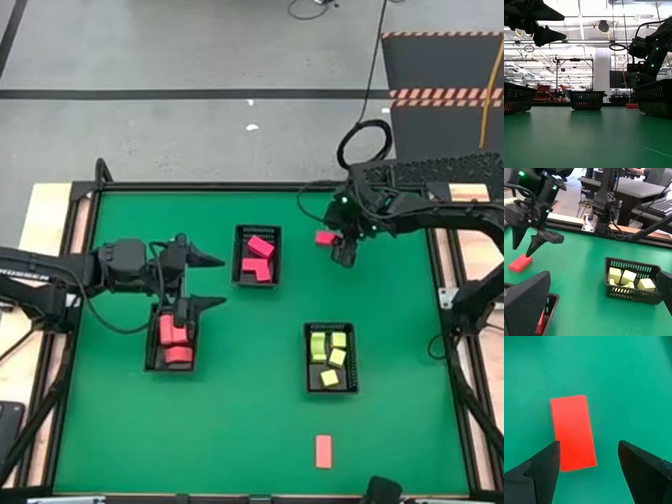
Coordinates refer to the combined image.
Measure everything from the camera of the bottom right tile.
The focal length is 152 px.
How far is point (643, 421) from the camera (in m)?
0.141
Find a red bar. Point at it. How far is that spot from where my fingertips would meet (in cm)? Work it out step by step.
Where the fingertips would meet: pixel (589, 447), depth ≈ 10.9 cm
Red bar: pixel (573, 432), depth ≈ 11.7 cm
Ahead = object depth - fingertip depth = 11.7 - 10.9 = 0.8 cm
Right of the fingertips ≈ -1.2 cm
Down from the fingertips ≈ -1.0 cm
Straight-line distance = sqrt(ahead^2 + right^2 + down^2) = sqrt(0.8^2 + (-1.2)^2 + (-1.0)^2) = 1.8 cm
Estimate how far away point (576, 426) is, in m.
0.118
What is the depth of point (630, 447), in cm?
9.1
